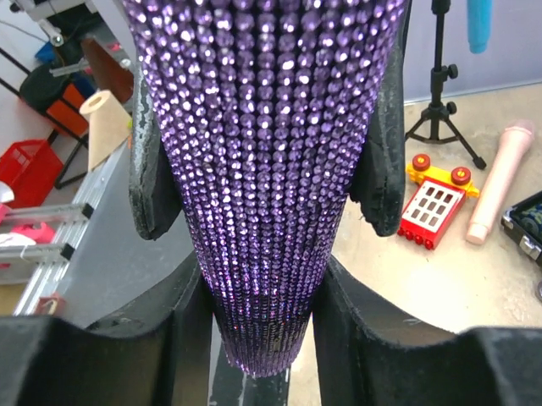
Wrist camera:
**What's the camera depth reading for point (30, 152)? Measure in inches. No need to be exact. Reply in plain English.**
The camera is separated from point (30, 152) by 99 inches.

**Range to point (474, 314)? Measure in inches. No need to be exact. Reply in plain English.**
Point (474, 314) has a depth from the camera of 19 inches.

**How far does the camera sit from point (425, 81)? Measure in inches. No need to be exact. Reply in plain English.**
From where the picture was taken, point (425, 81) is about 30 inches away.

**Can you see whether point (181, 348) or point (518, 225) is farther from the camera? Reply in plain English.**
Given point (181, 348) and point (518, 225), the farther one from the lens is point (518, 225).

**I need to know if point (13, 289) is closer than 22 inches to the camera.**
nope

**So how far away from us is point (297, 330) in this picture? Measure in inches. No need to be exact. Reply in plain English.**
The photo places point (297, 330) at a depth of 5 inches.

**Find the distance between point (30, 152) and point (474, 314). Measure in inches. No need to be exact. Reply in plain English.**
Measured in 3D, the distance from point (30, 152) to point (474, 314) is 112 inches.

